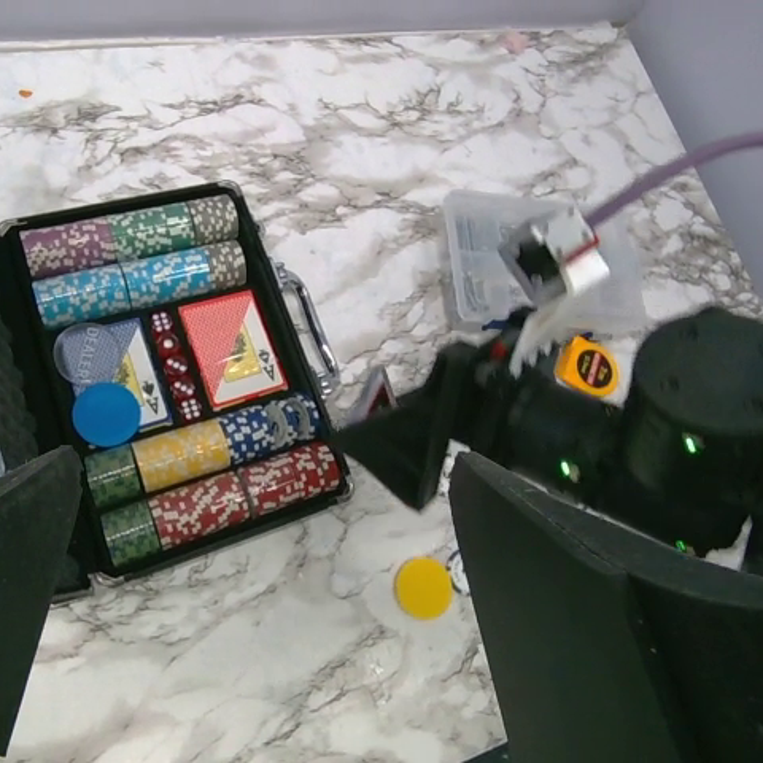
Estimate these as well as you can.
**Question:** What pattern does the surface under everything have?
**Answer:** White marble with grey-brown veins

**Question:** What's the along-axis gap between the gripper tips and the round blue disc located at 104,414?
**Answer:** Around 20.4 centimeters to go.

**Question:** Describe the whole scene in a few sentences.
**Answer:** A poker set with rows of colored chips, two decks of cards and red dice sits in a black case on a marble-look surface. To the right, a black robot arm reaches across in front of a clear plastic container and an orange tape measure. A yellow disc lies on the surface, and dark gripper fingers frame the lower part of the view.

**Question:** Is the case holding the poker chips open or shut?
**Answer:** Open

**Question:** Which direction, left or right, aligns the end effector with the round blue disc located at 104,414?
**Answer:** Confirmed: left.

